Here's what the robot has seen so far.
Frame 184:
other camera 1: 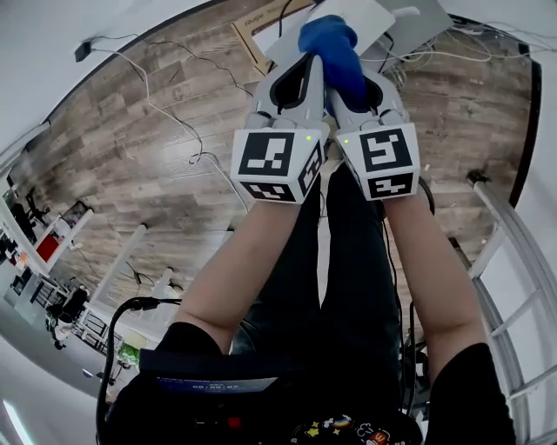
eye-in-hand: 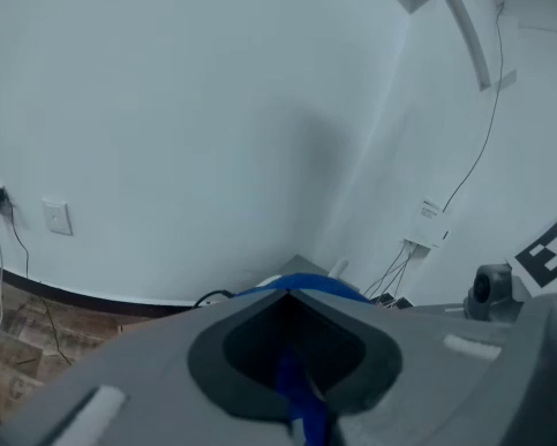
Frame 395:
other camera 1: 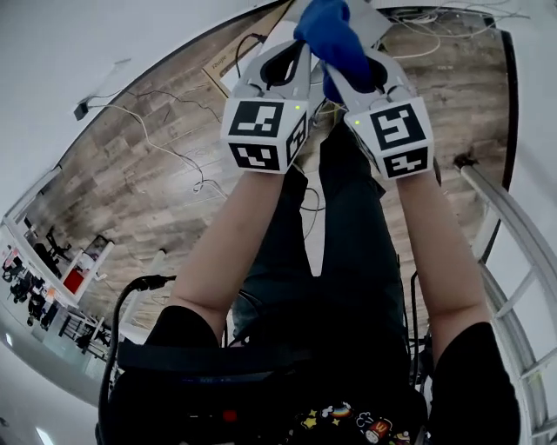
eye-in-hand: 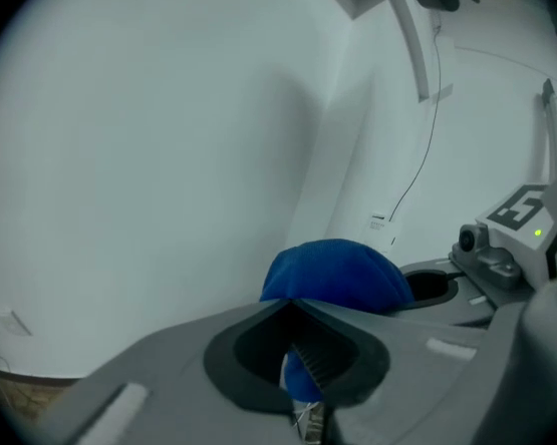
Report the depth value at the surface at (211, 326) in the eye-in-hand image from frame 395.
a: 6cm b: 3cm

a

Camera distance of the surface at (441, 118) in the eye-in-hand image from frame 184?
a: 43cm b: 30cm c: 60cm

a

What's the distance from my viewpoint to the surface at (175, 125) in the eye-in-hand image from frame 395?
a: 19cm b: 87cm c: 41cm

a

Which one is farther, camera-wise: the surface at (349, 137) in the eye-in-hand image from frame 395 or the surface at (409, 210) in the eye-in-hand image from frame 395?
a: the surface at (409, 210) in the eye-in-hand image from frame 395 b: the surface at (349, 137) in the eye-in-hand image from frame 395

a

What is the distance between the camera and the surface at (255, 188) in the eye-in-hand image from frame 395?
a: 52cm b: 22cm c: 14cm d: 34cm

d

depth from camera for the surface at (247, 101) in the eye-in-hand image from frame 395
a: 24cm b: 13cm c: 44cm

a

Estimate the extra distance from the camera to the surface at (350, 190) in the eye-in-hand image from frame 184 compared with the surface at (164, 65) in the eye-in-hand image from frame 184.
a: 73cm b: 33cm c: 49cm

b

